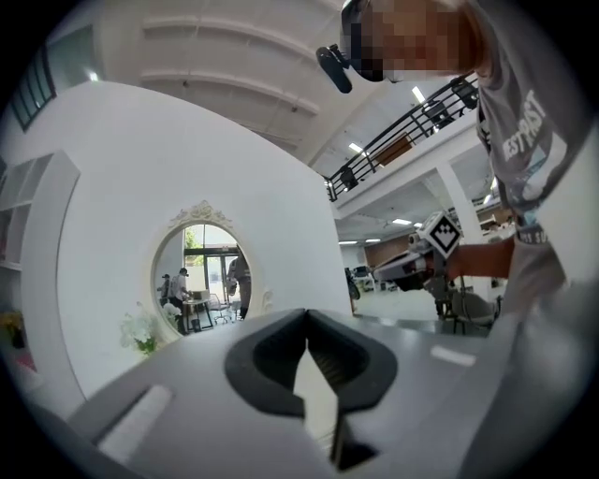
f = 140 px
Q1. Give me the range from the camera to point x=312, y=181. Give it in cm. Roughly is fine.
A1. ~115 centimeters.

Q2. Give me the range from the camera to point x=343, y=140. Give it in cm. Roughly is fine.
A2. ~431 centimeters.

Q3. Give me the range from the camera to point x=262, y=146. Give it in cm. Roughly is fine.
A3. ~97 centimeters.

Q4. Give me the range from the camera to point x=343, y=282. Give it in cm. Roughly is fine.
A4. ~101 centimeters.

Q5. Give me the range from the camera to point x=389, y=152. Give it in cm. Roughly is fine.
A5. ~256 centimeters.

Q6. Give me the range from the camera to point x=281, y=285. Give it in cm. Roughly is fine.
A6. ~76 centimeters.

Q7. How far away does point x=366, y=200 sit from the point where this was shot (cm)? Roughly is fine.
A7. ~301 centimeters.

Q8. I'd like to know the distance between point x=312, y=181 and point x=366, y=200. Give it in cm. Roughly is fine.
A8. ~236 centimeters.

